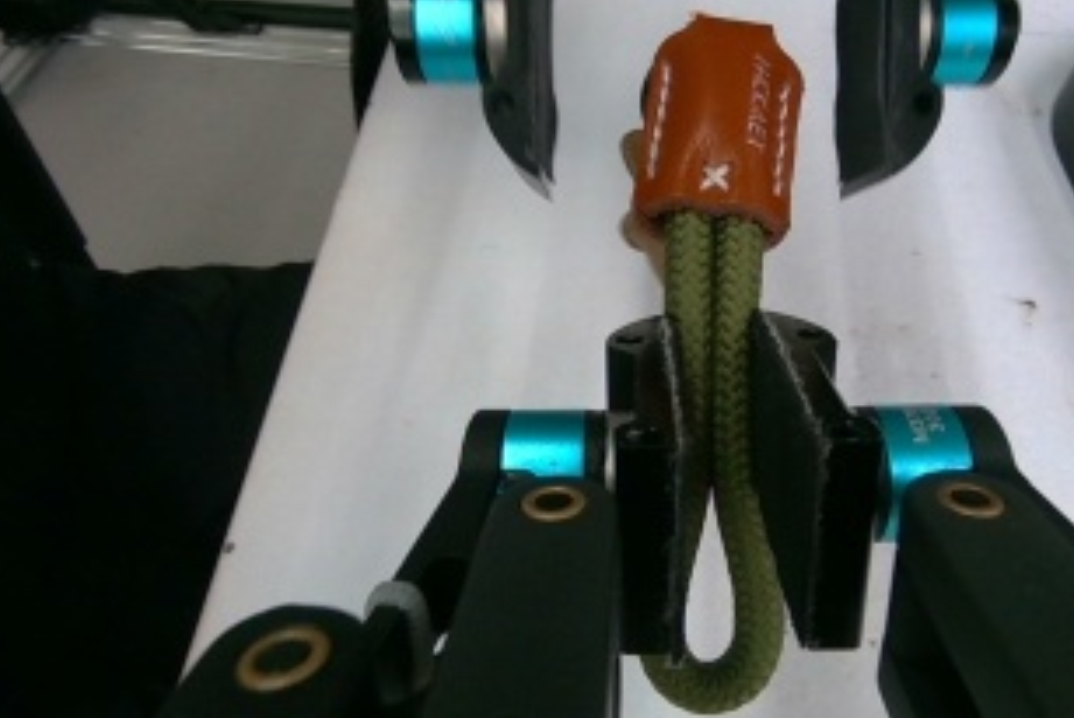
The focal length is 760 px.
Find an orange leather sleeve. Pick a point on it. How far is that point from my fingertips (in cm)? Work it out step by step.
Where the fingertips would meet: pixel (696, 397), depth ≈ 11.2 cm
Orange leather sleeve: pixel (722, 103), depth ≈ 9.3 cm
Ahead = object depth - fingertip depth = 9.3 - 11.2 = -1.9 cm
Right of the fingertips ≈ 0.2 cm
Down from the fingertips ≈ -3.7 cm
Straight-line distance = sqrt(ahead^2 + right^2 + down^2) = sqrt((-1.9)^2 + 0.2^2 + (-3.7)^2) = 4.2 cm
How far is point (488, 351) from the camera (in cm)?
25.7
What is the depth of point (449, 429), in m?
0.240
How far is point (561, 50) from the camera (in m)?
0.356
